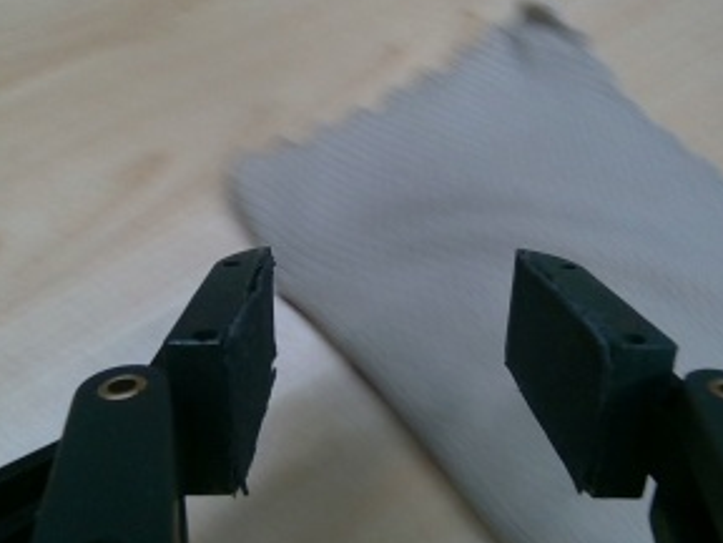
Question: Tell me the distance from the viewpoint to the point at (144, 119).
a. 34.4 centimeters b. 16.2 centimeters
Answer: b. 16.2 centimeters

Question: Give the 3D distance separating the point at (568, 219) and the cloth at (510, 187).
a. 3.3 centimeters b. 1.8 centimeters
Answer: b. 1.8 centimeters

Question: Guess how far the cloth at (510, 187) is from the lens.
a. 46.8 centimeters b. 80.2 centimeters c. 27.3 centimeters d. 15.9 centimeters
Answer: d. 15.9 centimeters

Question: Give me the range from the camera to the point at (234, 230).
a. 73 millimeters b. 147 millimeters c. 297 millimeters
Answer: b. 147 millimeters

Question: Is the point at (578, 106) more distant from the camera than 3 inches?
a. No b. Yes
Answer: b. Yes

